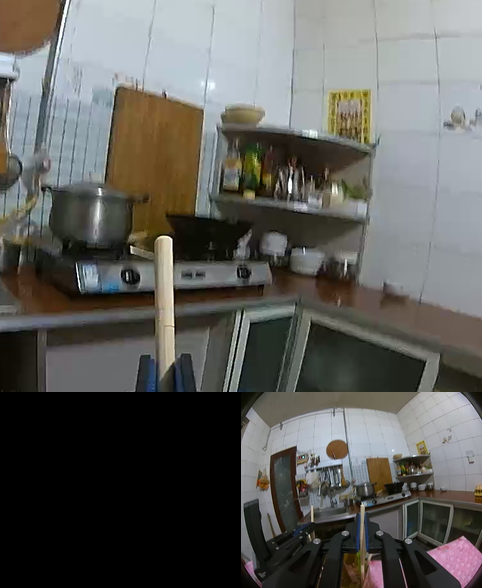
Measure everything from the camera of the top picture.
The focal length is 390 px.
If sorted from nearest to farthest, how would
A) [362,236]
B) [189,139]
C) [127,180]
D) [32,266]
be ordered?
[32,266] → [127,180] → [189,139] → [362,236]

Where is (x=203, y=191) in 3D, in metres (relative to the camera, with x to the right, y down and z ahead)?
(-0.169, -0.022, 1.803)

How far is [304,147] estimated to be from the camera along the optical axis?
1.882m

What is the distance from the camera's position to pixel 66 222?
3.318 ft

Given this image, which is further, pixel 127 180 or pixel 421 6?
pixel 421 6

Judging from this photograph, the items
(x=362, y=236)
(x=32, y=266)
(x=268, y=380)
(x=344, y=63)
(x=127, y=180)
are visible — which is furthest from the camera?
(x=344, y=63)

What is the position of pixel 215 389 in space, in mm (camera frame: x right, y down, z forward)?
(-68, 610, 1151)

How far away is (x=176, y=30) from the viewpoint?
1.653 metres

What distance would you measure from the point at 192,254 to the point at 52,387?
663 millimetres

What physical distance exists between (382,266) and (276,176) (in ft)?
2.134

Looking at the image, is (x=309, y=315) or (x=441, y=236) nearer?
(x=309, y=315)

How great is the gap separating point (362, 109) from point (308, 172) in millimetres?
448

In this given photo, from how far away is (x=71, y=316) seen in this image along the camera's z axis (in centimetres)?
75.4

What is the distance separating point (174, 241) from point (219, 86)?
0.813m

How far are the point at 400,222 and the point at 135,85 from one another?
1294 mm

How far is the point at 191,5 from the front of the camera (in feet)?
5.605

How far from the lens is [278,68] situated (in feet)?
7.101

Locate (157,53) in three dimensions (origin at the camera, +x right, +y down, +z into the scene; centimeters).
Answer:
(-32.9, -61.5, 158.6)

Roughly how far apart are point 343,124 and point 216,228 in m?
1.055

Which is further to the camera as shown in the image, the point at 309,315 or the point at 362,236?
the point at 362,236

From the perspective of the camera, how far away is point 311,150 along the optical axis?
1897mm

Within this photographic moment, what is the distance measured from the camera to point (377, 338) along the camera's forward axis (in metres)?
1.139

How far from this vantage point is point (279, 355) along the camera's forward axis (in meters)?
1.341
